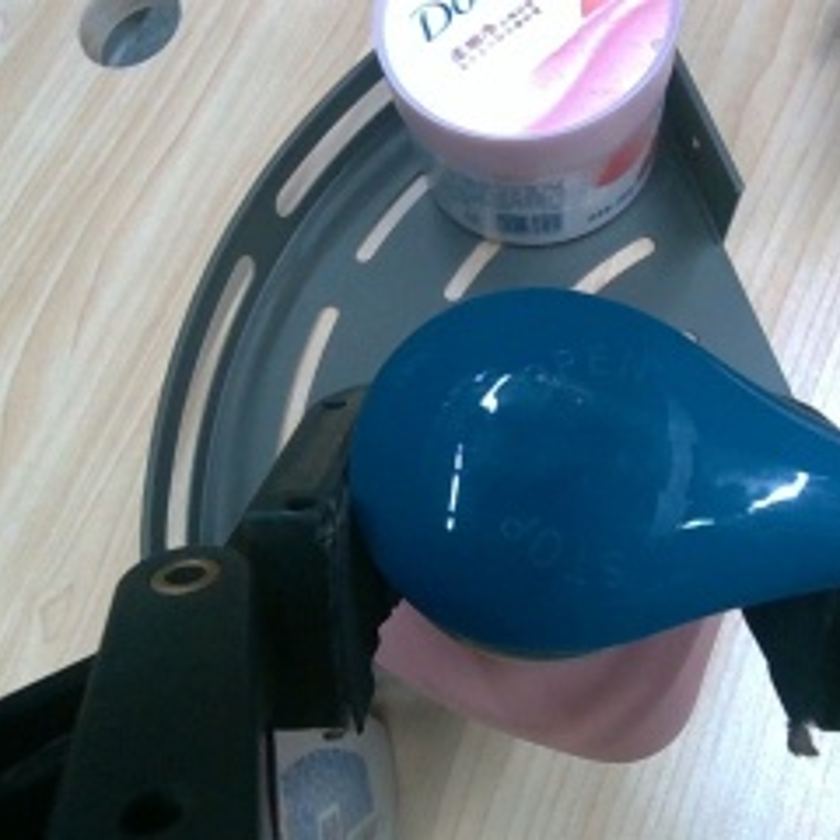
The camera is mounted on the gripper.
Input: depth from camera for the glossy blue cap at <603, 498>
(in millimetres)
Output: 75mm
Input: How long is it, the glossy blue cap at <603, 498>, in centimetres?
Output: 4.9cm
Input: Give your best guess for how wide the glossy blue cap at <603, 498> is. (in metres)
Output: 0.035m
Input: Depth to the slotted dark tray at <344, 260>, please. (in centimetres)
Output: 29.9cm
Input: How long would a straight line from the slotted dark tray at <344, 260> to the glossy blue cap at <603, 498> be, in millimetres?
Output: 244mm
